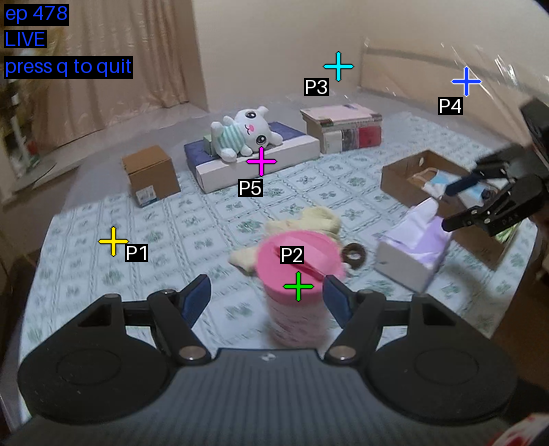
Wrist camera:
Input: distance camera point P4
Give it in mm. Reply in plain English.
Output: About 987 mm.
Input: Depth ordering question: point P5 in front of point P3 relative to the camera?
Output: yes
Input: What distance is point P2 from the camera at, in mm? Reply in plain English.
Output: 236 mm, roughly.
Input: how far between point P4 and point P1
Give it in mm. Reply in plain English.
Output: ~1785 mm
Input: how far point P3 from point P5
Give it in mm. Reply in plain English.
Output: It's about 1424 mm.
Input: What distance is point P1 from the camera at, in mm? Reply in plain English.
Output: 515 mm or so.
